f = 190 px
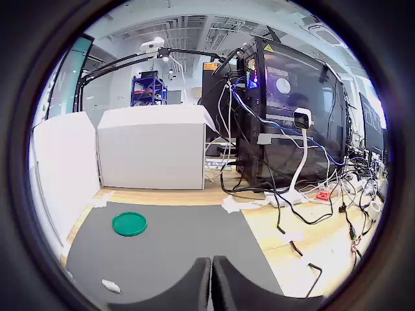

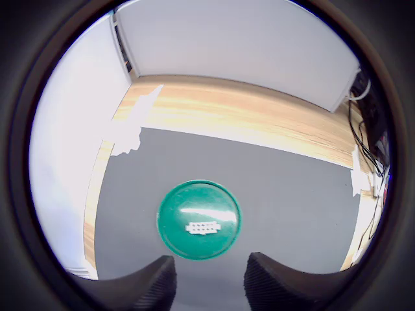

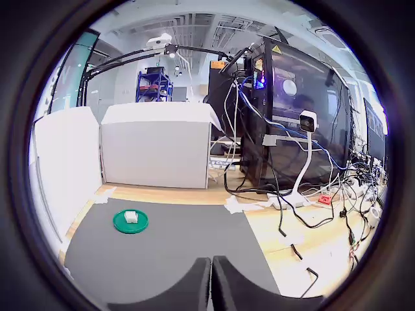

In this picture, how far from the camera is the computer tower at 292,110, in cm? 45.9 cm.
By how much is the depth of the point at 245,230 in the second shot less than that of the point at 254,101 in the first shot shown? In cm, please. 31.9 cm.
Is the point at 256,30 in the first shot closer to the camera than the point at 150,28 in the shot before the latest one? No.
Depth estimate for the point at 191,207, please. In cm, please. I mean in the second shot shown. 18.2 cm.
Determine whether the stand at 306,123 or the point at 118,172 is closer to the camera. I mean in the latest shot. The stand at 306,123.
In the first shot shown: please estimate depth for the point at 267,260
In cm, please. 24.5 cm.
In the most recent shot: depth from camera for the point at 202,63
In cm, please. 407.0 cm.
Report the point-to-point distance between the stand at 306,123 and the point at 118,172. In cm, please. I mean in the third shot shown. 55.9 cm.
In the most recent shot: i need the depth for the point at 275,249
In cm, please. 27.7 cm.
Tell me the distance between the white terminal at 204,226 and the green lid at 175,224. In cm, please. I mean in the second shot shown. 2.9 cm.
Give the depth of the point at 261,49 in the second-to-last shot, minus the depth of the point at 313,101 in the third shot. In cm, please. -28.9 cm.
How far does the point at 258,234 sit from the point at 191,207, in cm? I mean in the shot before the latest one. 7.6 cm.
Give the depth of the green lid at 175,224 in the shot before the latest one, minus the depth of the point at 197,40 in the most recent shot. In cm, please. -354.2 cm.
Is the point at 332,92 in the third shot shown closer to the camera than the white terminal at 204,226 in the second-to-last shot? No.
